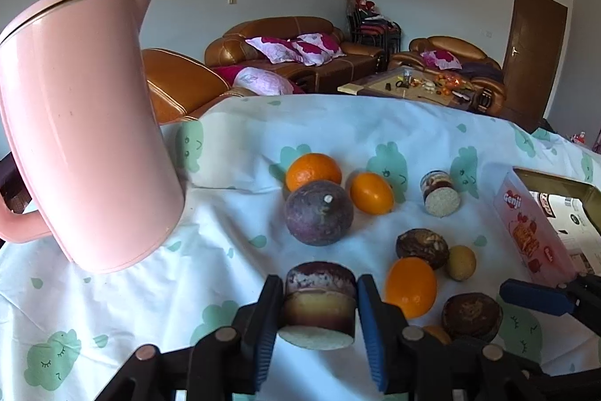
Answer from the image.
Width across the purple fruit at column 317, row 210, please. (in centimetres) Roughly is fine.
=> I'd say 5 centimetres.
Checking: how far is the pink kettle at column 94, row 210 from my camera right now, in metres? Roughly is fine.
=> Approximately 0.15 metres.
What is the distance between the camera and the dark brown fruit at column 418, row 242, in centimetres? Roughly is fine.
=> That's 18 centimetres.
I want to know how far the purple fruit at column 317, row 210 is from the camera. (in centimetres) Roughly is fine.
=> Estimated at 18 centimetres.
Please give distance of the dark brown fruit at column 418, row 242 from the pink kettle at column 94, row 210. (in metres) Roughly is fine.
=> ~0.24 metres
